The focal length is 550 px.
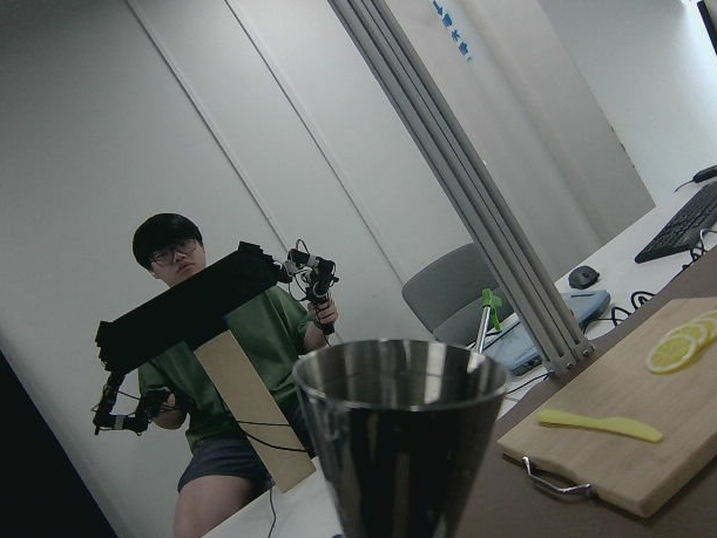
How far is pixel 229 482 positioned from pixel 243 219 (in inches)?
56.84

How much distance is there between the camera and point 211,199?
2566mm

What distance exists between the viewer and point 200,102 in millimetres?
2602

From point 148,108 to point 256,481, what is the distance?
1.838 metres

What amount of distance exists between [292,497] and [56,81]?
219.1cm

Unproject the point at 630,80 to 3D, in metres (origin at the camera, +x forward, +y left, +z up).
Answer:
(2.504, -1.241, 0.862)

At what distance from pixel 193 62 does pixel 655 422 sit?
2.613 metres

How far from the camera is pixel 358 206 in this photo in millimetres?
2772

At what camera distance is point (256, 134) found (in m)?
2.665

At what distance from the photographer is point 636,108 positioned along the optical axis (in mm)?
2492

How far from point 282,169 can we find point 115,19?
102.6 centimetres

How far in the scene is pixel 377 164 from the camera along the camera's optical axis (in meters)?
2.832

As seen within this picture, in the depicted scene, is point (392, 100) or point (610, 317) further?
point (610, 317)

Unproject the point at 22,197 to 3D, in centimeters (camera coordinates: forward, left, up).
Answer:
(233.6, 144.5, 30.9)

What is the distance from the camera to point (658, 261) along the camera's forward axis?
4.181 feet

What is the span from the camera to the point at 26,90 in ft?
7.856

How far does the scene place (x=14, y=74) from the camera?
7.837 ft

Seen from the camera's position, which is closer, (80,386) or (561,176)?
(80,386)

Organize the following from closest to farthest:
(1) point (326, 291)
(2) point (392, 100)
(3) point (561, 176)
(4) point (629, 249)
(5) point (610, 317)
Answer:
(2) point (392, 100)
(5) point (610, 317)
(1) point (326, 291)
(4) point (629, 249)
(3) point (561, 176)

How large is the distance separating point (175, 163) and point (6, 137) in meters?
0.704

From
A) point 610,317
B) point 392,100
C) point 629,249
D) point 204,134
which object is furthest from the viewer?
point 204,134

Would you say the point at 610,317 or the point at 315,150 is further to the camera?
the point at 315,150

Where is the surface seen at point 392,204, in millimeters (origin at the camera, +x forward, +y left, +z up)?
(2830, -176, 334)
